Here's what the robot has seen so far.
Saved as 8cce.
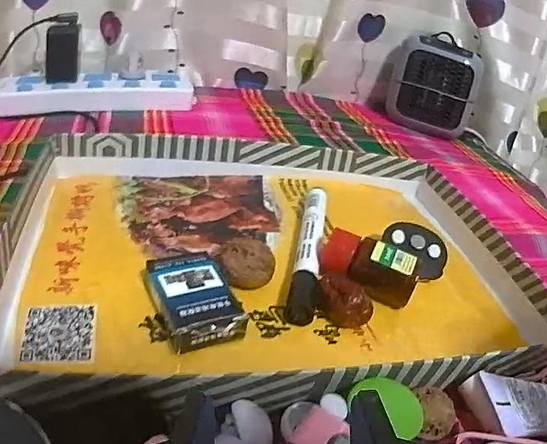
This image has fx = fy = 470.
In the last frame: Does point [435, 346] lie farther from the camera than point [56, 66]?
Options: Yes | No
No

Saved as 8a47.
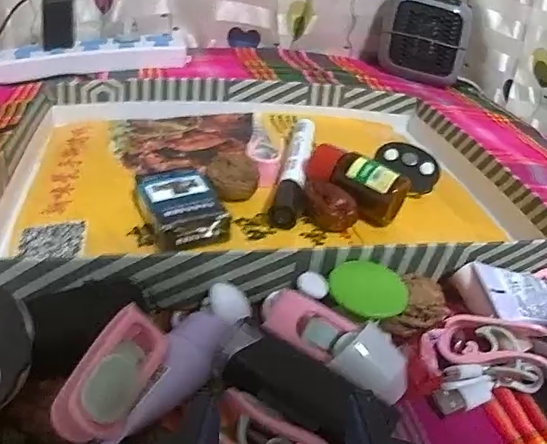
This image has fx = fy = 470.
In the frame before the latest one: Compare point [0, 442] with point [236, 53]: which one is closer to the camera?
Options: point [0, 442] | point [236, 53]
point [0, 442]

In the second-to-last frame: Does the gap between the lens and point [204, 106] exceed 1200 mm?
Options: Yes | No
No

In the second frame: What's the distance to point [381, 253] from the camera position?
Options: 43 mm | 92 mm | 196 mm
196 mm

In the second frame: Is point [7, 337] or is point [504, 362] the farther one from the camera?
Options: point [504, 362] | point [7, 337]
point [504, 362]

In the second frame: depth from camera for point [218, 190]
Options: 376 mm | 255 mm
255 mm

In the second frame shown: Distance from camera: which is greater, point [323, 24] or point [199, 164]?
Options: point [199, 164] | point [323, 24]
point [323, 24]

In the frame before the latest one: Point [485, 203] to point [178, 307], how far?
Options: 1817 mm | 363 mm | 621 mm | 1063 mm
363 mm

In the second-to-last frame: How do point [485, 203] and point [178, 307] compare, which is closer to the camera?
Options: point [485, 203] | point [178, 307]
point [178, 307]

